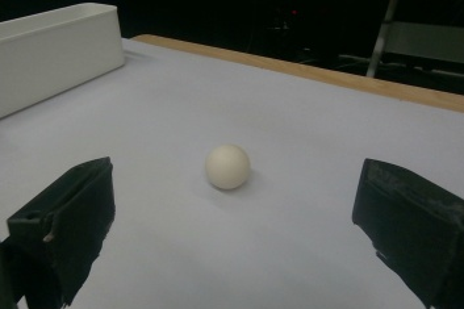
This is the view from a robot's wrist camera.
Prompt: Can I get the width of the ball?
Response: Approx. 1.6 inches

